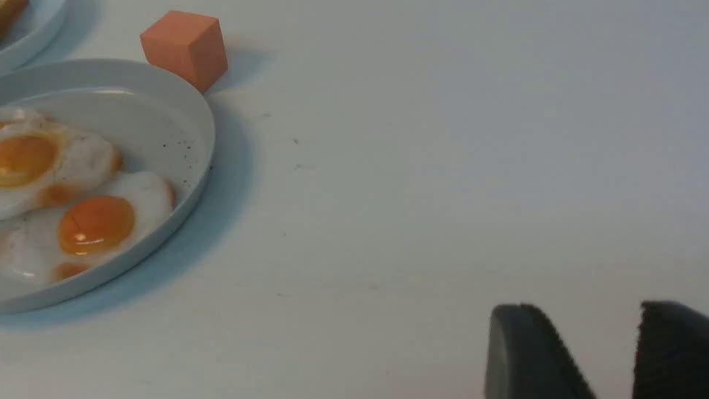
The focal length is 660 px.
> Checking: how far is point (332, 234) from my camera right now?
It's roughly 31.9 centimeters from the lens.
> Roughly how far is point (368, 187) from point (45, 300) in the actual scene?
Roughly 15.9 centimeters.
> I want to know how far point (409, 271) is from the camera.
About 30.0 centimeters.
